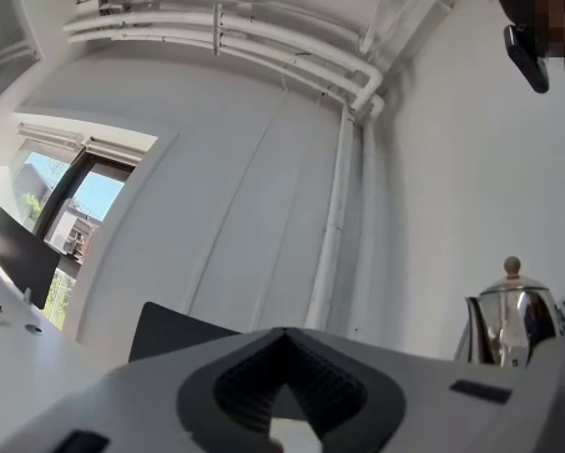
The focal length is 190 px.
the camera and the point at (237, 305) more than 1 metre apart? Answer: No
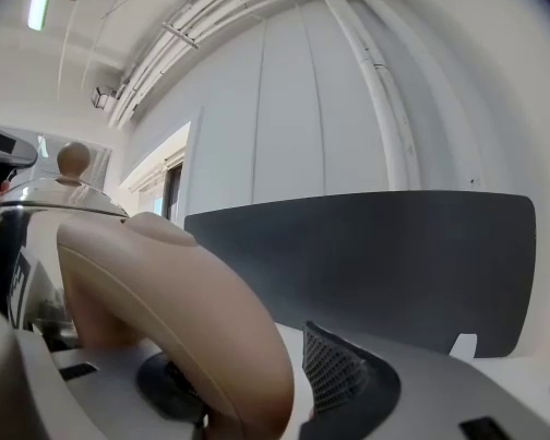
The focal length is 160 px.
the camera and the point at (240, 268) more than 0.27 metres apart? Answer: Yes
